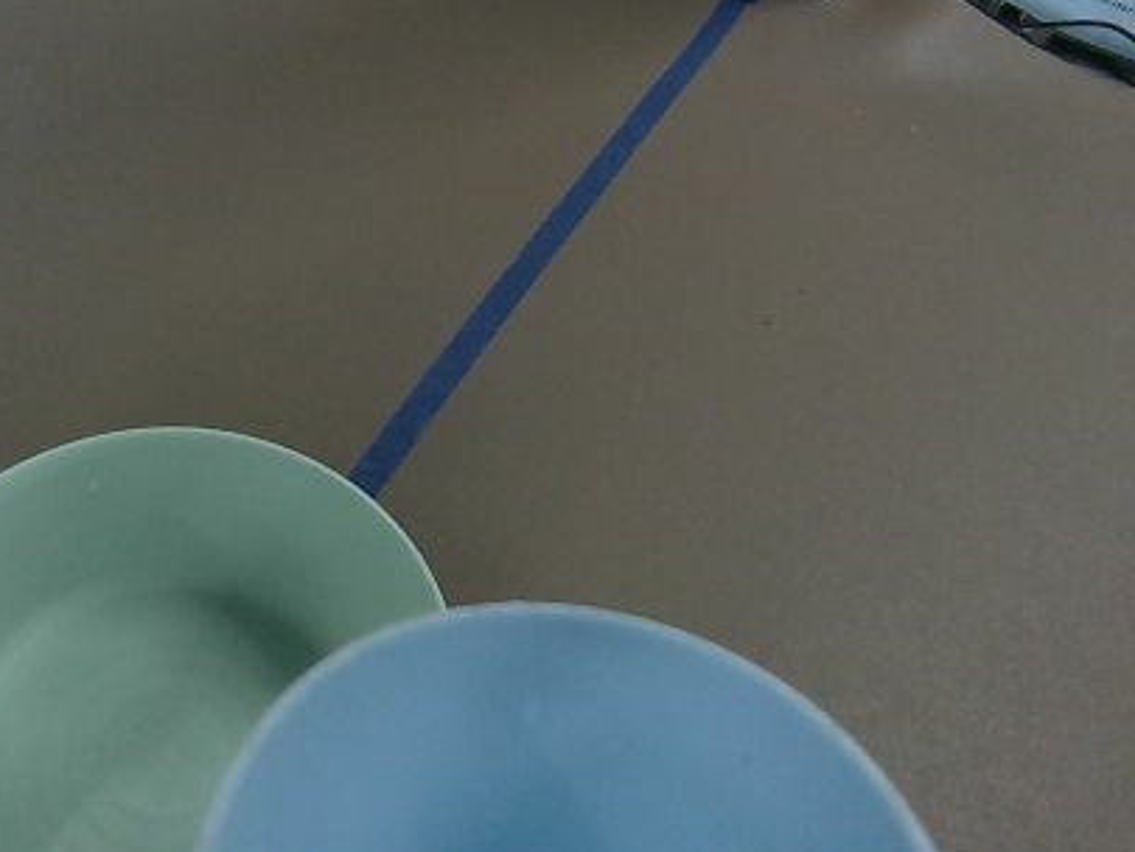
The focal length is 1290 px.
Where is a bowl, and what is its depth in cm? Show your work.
Pixel: (514, 814)
Opposite edges: (214, 815), (912, 815)
Span in the image = 912 - 214 = 698 px
Real span ≈ 9.8 cm
Distance = focal length · real span / span in the image = 1290 · 9.8 / 698 = 18.1 cm
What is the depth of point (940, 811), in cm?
30.8
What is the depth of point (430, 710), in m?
0.182
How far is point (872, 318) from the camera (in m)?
0.417
